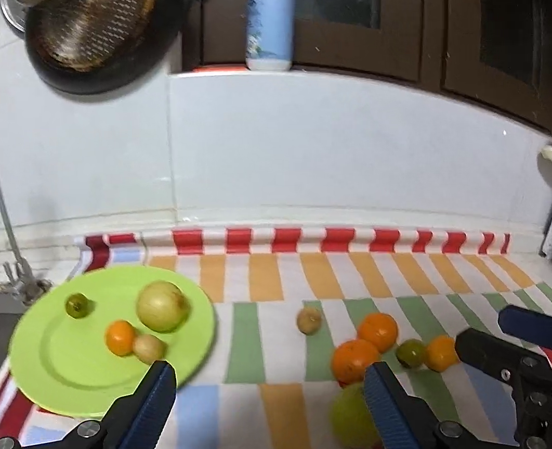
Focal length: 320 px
The distance between the lens and the point at (181, 91) is 368 mm.
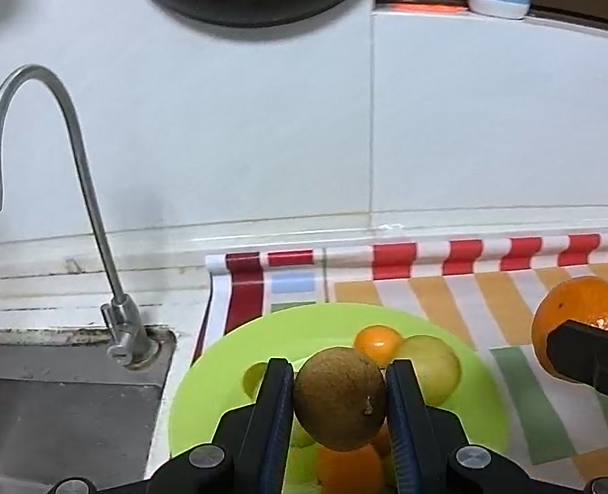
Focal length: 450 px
The distance between the lens and the point at (476, 188) is 411 mm.
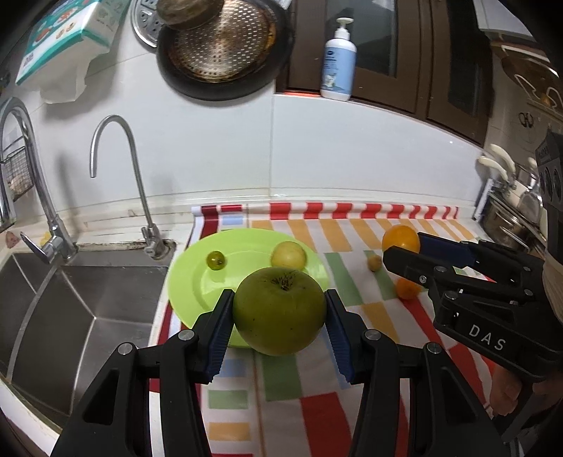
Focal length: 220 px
The distance between the lens and the point at (193, 249) is 321 mm.
